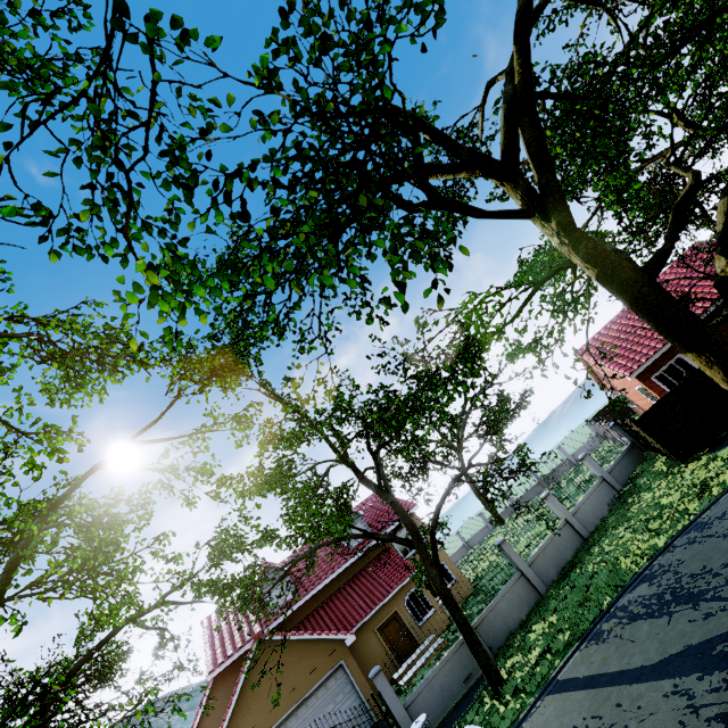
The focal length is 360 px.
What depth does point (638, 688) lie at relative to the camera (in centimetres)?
757

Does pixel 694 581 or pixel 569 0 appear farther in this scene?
pixel 694 581

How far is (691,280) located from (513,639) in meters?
23.0

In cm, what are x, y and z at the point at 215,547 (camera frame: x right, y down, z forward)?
(-606, 750, 1487)

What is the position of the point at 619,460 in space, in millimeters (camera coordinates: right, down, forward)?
(14097, 5306, 20094)

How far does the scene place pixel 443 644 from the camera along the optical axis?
18.9 meters

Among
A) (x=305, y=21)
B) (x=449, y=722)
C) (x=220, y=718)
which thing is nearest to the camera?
(x=305, y=21)

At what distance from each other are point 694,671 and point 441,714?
923 centimetres

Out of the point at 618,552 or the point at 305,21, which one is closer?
the point at 305,21

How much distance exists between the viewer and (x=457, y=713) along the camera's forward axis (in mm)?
12086

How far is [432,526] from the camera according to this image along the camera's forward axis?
14.1 metres

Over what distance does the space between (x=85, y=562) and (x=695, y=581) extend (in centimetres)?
1636

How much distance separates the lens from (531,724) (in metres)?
9.16

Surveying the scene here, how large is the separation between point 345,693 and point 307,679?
1.74 meters

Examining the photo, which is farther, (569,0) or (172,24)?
(569,0)

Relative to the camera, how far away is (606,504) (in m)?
18.4

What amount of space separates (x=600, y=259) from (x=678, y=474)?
1586cm

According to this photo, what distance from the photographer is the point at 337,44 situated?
390 cm

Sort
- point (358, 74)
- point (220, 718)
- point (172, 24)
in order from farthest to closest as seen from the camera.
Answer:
point (220, 718) > point (358, 74) > point (172, 24)

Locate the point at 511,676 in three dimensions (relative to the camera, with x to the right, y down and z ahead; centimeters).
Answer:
(464, 983, 1146)

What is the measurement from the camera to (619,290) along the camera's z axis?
4.71 m

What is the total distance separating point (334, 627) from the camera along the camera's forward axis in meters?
20.6

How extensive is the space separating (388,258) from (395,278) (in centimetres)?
32
